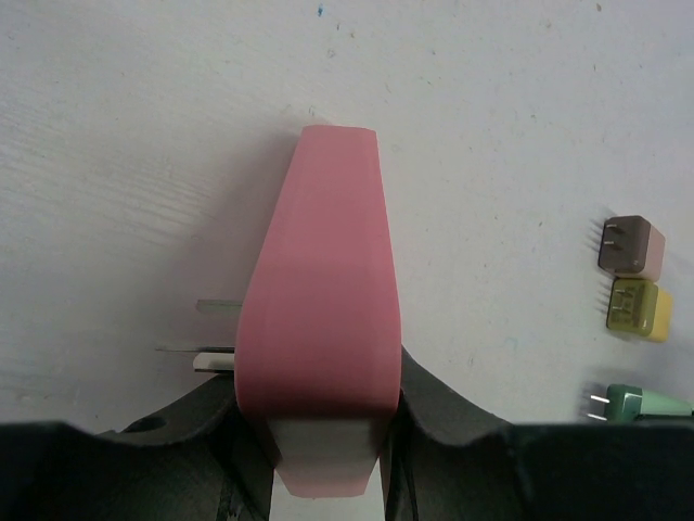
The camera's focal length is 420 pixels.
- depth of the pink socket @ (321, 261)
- 9.2 cm
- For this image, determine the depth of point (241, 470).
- 8.4 cm
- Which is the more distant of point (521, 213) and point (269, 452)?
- Point (521, 213)
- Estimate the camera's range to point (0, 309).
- 13.4 cm
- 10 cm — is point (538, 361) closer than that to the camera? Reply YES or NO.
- NO
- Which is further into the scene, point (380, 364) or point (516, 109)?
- Point (516, 109)
